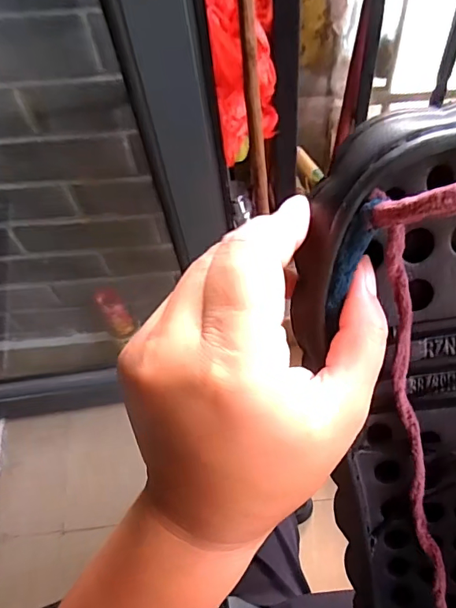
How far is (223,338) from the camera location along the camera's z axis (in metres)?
0.13

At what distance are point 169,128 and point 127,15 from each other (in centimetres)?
10.3

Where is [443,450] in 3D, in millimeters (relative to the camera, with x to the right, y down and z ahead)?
(97, 66, 185)

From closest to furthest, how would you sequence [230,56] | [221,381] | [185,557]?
[221,381] → [185,557] → [230,56]

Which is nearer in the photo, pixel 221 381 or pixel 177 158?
pixel 221 381

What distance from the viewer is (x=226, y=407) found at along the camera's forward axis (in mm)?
130

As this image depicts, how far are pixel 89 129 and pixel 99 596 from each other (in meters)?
0.70

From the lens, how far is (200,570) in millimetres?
167

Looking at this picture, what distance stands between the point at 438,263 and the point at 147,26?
45.6 cm

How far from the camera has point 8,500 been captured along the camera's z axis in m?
1.02

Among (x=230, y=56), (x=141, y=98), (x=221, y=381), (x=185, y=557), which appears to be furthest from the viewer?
(x=230, y=56)

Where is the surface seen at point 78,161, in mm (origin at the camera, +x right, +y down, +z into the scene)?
(-214, -188, 823)

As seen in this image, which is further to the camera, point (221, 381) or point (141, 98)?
point (141, 98)

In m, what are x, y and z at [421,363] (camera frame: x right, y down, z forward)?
(0.081, 0.026, 0.181)

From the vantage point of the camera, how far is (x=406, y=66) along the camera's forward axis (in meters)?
1.00

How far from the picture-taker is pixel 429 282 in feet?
0.57

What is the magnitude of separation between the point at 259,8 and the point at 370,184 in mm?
708

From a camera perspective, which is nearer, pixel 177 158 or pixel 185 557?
pixel 185 557

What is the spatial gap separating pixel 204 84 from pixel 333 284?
1.689 ft

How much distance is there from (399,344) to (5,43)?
172.4cm

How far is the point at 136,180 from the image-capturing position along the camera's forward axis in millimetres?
843

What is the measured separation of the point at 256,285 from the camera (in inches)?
5.53

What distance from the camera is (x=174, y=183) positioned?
0.66 meters
